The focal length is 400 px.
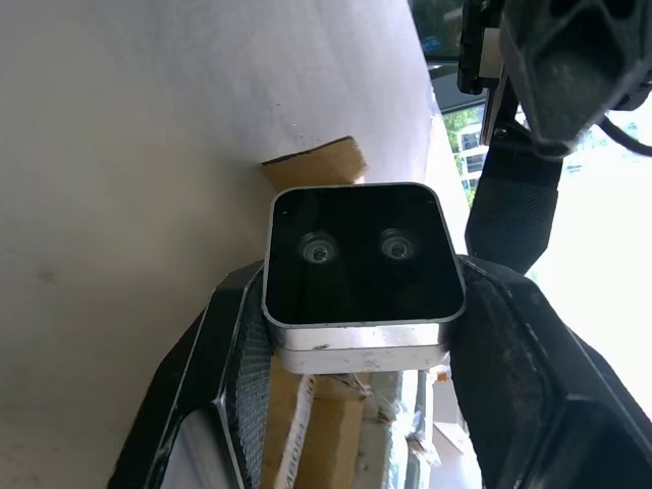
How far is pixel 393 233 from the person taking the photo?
0.10 meters

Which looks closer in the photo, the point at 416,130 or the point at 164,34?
the point at 164,34

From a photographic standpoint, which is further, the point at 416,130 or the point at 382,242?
the point at 416,130

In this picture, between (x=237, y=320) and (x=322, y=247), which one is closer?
(x=237, y=320)

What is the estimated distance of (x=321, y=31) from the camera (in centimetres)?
27.6

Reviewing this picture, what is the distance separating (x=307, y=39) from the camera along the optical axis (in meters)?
0.26

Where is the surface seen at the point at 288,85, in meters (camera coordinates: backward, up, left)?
(-0.226, 0.089, 0.018)

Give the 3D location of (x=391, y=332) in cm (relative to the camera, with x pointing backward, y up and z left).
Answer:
(-8.1, -1.8, -1.4)

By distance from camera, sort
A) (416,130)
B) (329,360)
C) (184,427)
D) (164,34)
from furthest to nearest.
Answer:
(416,130) > (164,34) > (329,360) > (184,427)

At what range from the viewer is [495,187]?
0.16 metres

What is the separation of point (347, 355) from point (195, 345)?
0.114 feet

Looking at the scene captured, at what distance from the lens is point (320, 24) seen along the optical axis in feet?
0.91

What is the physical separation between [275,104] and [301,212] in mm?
129

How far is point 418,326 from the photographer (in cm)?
8.0

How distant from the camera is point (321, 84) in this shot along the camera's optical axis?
10.39 inches

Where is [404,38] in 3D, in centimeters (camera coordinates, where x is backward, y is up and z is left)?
(-49.0, 25.1, -10.3)

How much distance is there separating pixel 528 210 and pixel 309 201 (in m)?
0.10

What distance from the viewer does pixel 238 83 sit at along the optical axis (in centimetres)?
18.5

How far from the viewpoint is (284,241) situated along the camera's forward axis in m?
0.09

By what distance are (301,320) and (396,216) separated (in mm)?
38

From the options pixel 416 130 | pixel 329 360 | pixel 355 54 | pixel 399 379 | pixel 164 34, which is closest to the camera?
pixel 329 360

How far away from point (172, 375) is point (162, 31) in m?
0.14

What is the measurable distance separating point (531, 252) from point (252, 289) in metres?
0.12
